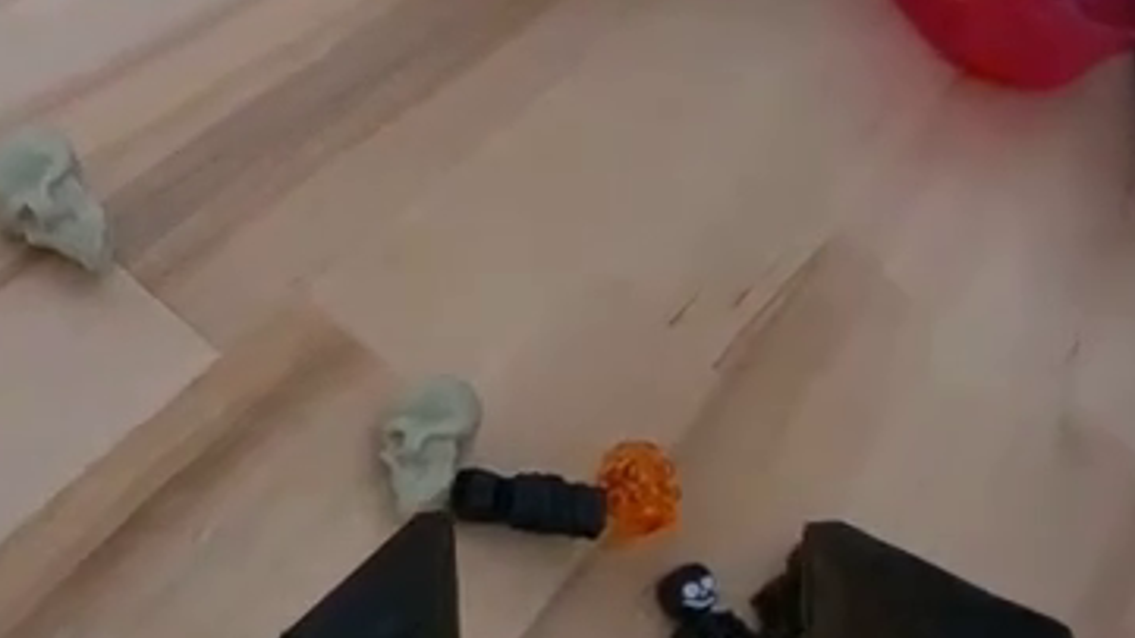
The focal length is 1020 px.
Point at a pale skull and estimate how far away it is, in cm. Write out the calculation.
Pixel: (426, 438)
Opposite edges: (378, 447), (470, 447)
Size in the image = 470 - 378 = 92 px
Physical size ≈ 2.0 cm
Distance from the camera = focal length · physical size / size in the image = 1020 · 2.0 / 92 = 22.2 cm
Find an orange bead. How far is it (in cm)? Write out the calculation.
Pixel: (639, 488)
Opposite edges: (635, 440), (645, 534)
Size in the image = √((645 - 635)² + (534 - 440)²) = 95 px
Physical size ≈ 2.3 cm
Distance from the camera = focal length · physical size / size in the image = 1020 · 2.3 / 95 = 24.7 cm
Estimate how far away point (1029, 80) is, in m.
0.38
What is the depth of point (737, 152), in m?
0.32
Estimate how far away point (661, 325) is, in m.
0.28
